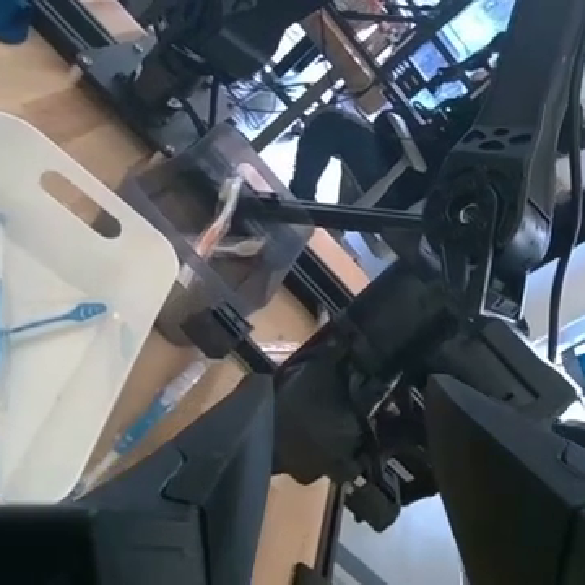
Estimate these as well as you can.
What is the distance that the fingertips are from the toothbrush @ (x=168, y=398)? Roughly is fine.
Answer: about 29 cm
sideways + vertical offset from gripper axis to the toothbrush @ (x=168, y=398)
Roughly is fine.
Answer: left: 11 cm, down: 14 cm
